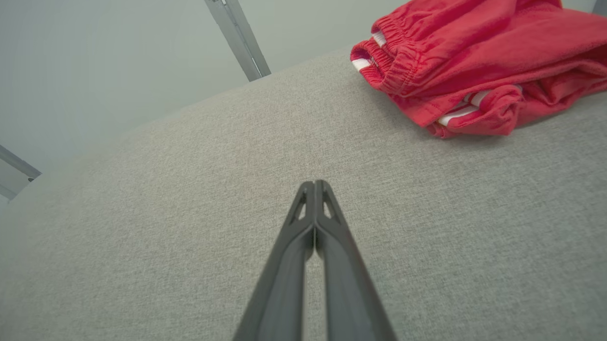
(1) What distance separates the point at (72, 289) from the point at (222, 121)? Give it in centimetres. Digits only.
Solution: 23.3
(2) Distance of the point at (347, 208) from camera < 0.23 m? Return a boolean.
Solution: true
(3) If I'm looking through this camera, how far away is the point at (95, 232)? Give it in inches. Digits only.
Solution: 10.2
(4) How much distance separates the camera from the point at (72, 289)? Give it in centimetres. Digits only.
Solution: 21.7
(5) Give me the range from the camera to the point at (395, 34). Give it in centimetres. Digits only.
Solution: 21.3
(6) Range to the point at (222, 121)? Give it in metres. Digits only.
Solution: 0.322
